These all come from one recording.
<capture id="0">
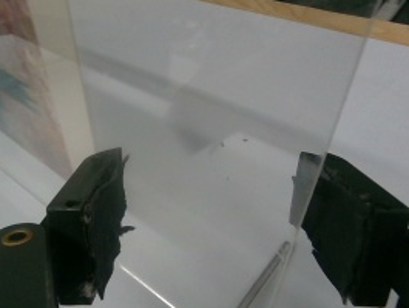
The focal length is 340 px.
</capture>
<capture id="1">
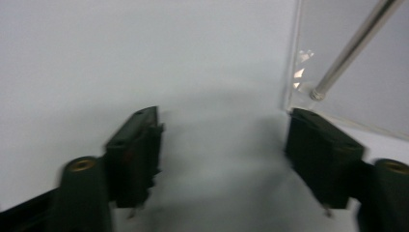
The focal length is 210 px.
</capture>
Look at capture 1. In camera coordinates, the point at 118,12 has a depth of 7.4 inches.
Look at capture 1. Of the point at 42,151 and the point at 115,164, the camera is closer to the point at 115,164.
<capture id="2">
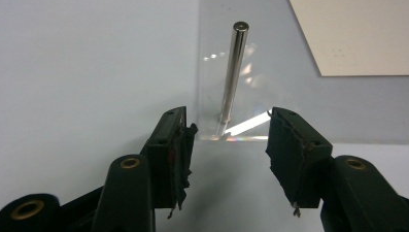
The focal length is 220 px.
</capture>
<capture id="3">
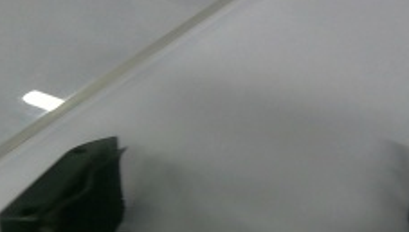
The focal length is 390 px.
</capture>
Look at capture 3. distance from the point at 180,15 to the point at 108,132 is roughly 2.4 inches
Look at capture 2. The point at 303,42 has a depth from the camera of 7.3 inches.
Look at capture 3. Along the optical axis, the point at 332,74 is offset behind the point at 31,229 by 3.3 inches.
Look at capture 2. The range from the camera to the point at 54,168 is 4.9 inches.
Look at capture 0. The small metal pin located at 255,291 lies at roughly 7.2 inches from the camera.
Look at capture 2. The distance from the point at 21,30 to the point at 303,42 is 9.0 inches.
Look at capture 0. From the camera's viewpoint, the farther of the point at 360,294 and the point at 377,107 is the point at 377,107.
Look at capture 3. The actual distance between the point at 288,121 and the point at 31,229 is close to 3.8 inches.
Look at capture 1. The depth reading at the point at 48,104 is 5.9 inches.
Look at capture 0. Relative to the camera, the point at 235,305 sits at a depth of 7.1 inches.
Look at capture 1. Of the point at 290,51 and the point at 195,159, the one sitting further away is the point at 290,51.
